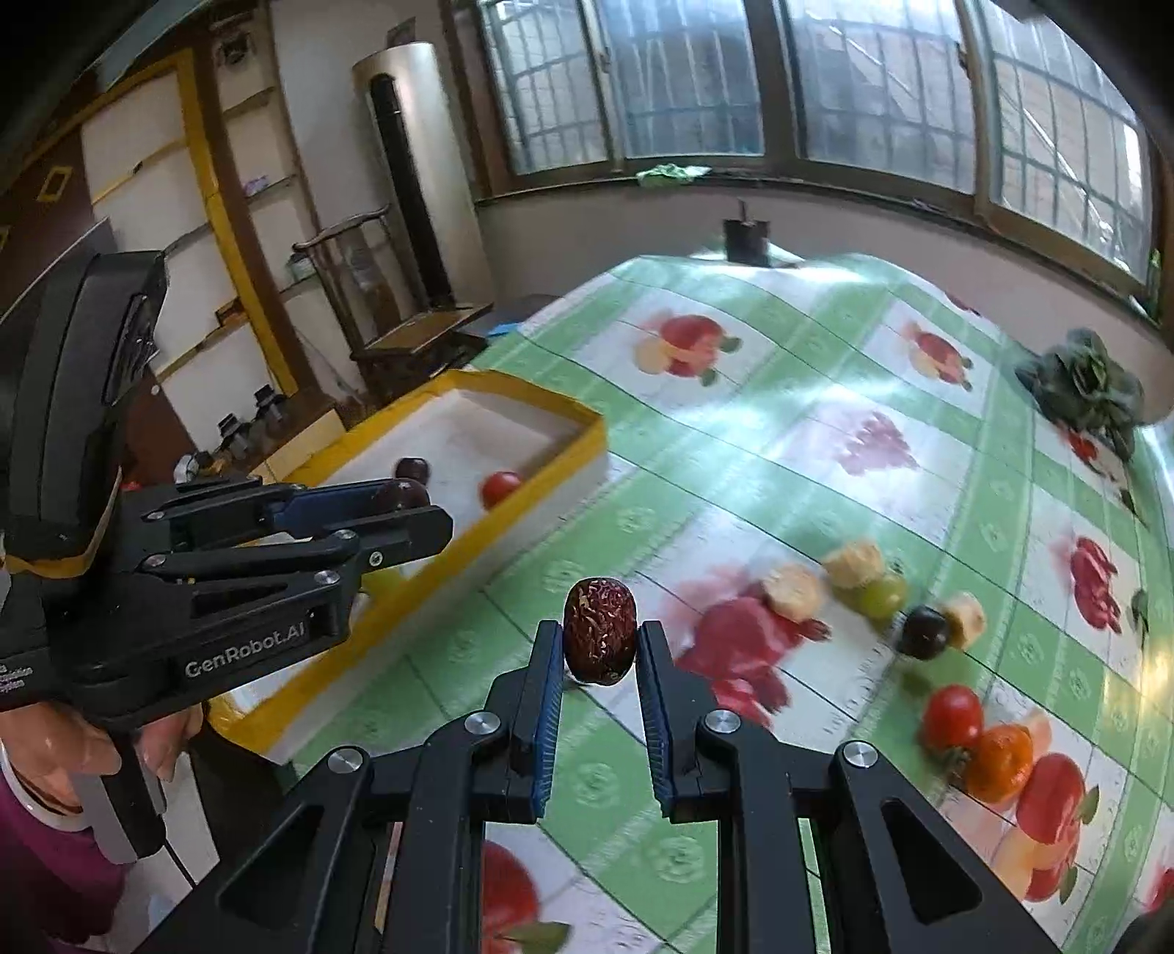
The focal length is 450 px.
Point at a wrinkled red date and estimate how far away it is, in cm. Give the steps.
Pixel: (599, 628)
Edge pixels: (600, 577), (600, 685)
Span in the image = 685 - 577 = 108 px
True span: about 3.0 cm
Distance = focal length * true span / span in the image = 450 * 3.0 / 108 = 12.5 cm
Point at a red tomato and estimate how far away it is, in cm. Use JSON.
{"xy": [952, 716], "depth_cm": 13.3}
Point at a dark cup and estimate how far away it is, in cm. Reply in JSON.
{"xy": [745, 239], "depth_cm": 45.1}
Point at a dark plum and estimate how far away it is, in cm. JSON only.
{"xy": [923, 633], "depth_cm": 17.0}
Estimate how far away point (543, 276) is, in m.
1.772
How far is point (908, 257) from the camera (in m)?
0.842
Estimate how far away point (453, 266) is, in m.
1.639
